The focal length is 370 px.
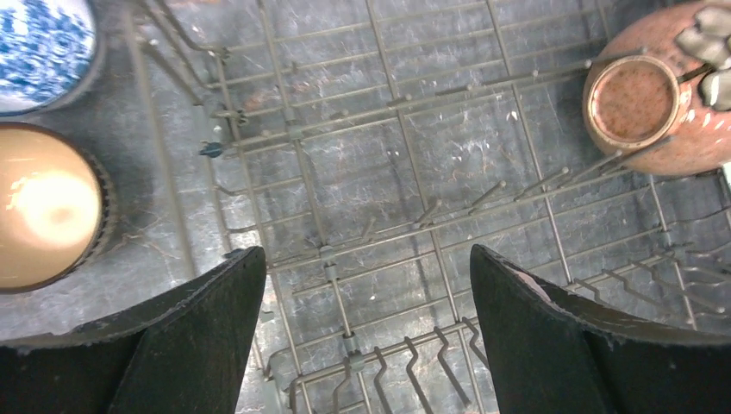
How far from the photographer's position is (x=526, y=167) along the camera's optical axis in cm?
36.2

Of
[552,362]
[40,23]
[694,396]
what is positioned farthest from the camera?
[40,23]

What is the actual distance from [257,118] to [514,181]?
0.246 metres

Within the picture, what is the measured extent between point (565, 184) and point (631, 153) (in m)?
0.085

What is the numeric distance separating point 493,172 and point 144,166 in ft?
1.016

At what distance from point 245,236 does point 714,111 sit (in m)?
0.349

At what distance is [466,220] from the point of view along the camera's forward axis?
0.350 meters

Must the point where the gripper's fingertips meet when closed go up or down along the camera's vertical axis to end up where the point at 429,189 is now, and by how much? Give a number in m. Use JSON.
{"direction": "up", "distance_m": 0.036}

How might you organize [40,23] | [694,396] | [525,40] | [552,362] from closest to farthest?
[694,396] < [552,362] < [40,23] < [525,40]

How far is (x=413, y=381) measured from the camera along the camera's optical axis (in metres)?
0.335

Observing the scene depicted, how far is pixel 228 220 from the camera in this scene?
1.039ft

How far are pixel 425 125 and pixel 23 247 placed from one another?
1.094ft

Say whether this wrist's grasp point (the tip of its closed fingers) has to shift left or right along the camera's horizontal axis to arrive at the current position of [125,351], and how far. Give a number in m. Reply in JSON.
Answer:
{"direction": "left", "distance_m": 0.041}

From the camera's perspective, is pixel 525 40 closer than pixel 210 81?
No

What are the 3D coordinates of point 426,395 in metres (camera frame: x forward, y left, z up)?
(0.336, -0.050, -0.170)

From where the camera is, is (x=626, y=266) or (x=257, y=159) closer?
(x=257, y=159)

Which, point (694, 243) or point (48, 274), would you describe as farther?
point (694, 243)

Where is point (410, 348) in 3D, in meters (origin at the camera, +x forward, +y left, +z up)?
(0.336, -0.036, -0.127)

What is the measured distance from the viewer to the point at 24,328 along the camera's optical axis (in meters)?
0.289

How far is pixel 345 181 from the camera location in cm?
33.4

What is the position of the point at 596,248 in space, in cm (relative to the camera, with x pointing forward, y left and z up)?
(37.0, -22.6, -4.1)

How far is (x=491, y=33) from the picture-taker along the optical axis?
363mm

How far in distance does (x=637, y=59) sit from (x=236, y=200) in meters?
0.322

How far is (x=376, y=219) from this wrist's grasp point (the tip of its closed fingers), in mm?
188

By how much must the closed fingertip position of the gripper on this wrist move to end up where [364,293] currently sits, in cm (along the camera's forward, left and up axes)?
(18.3, 0.4, -5.8)

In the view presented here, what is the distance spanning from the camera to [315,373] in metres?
0.320

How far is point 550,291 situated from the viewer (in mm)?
95
